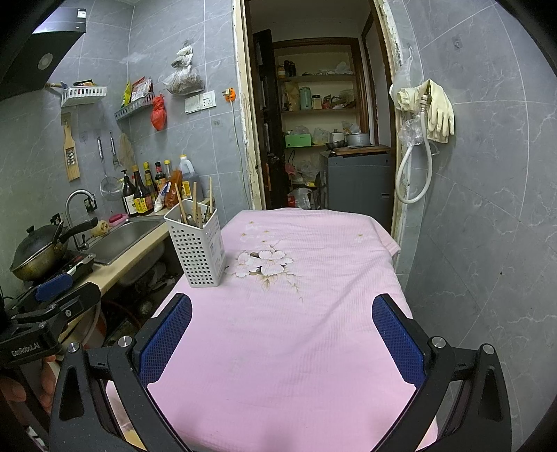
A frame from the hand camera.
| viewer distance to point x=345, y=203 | 1.32 meters |
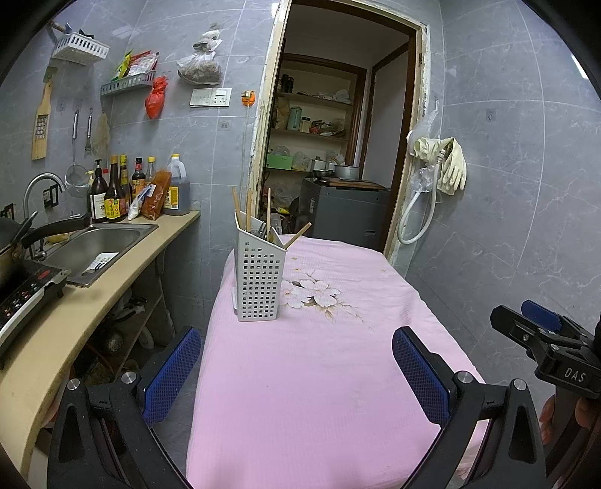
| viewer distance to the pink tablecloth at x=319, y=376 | 0.31 meters |
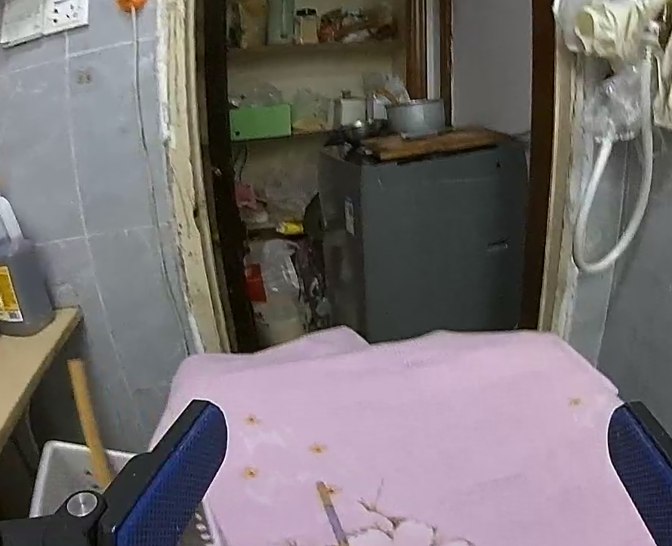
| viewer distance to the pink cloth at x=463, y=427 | 0.42 meters |
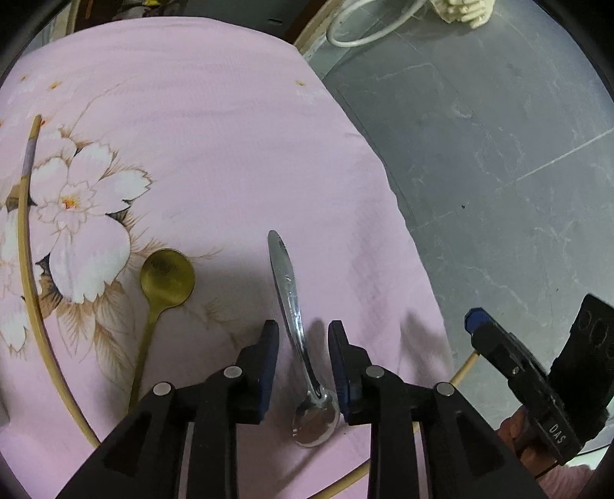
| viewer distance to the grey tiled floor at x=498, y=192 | 0.37 meters |
